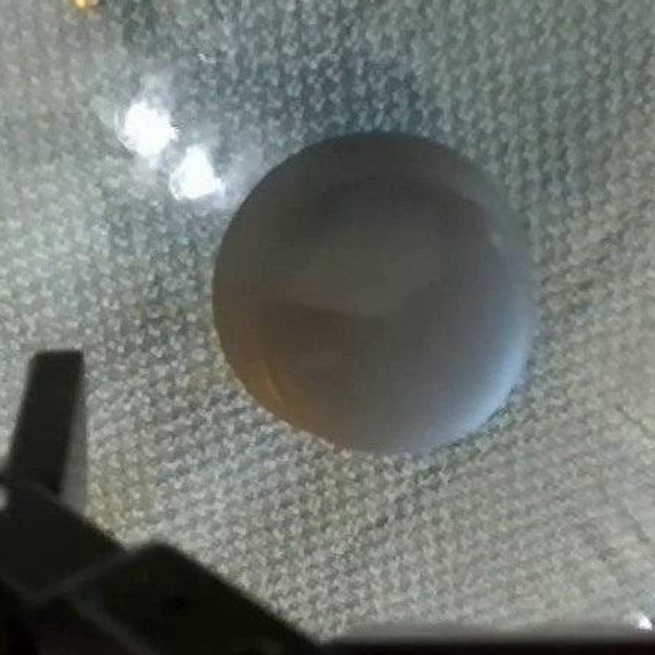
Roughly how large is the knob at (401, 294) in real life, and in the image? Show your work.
True size ≈ 5.9 cm
Edges: (212, 294), (532, 294)
Size in the image = 532 − 212 = 320 px
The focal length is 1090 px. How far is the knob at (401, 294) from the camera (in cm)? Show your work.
Distance from the camera = focal length × true size ÷ size in the image = 1090 × 5.9 ÷ 320 = 20.1 cm
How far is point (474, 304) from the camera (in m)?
0.196
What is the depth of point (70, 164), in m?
0.247
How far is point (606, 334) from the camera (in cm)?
26.0
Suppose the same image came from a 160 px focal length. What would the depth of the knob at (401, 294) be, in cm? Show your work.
Distance from the camera = focal length × true size ÷ size in the image = 160 × 5.9 ÷ 320 = 3.0 cm
